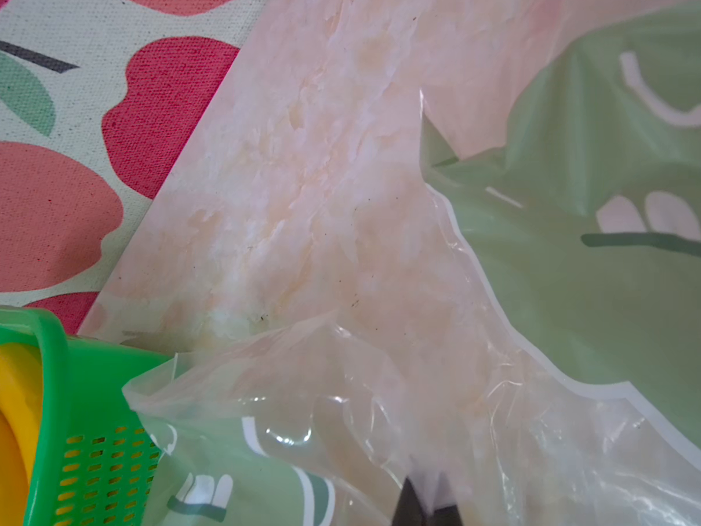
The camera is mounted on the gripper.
I want to know how far pixel (282, 46) is from the camera.
1. 12 inches 2. 6 inches 3. 3 inches 4. 24 inches
-> 1
Depth reading at pixel (287, 283)?
1. 11 inches 2. 5 inches
-> 1
How far back from the lens is pixel (31, 452)?
1. 11 inches 2. 22 inches
-> 1
